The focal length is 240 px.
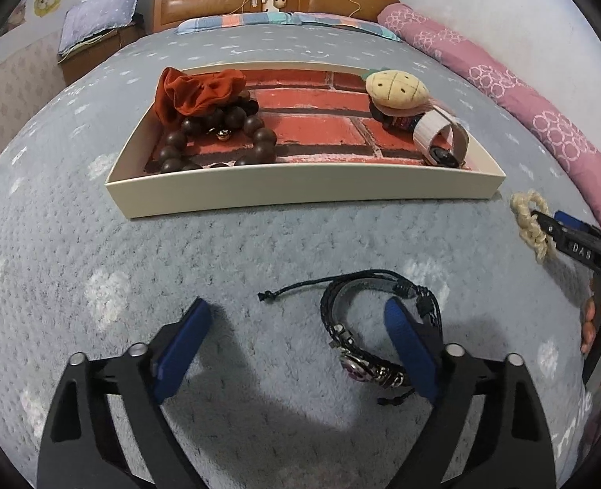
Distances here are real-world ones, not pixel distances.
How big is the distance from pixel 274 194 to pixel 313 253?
4.3 centimetres

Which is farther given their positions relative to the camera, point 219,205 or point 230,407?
point 219,205

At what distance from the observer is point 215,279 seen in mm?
125

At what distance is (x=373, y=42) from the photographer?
718mm

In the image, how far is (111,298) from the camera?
10.9cm

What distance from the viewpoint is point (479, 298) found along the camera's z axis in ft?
0.433

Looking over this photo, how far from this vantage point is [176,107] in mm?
152

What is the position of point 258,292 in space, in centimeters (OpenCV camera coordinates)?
(-2.2, 2.5, 12.3)

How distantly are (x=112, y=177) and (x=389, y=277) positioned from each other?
180 millimetres

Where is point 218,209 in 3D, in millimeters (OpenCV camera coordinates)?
(-53, -22, 150)

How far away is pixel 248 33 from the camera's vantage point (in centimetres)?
64.0

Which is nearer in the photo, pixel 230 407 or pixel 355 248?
pixel 230 407

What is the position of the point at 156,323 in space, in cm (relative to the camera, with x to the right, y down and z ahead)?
(-7.6, 4.2, 10.7)

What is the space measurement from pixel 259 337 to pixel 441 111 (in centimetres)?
21.1

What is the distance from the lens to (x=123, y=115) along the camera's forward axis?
0.230 meters

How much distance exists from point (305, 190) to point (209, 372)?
116 mm

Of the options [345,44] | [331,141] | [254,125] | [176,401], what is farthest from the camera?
[345,44]

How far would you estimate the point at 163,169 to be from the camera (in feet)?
0.475

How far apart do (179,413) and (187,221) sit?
0.114 m

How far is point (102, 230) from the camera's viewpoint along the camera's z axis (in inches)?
5.22

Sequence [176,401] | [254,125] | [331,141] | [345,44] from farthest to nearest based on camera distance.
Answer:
[345,44], [331,141], [254,125], [176,401]

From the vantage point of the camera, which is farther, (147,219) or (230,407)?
(147,219)

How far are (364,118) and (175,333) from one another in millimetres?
264
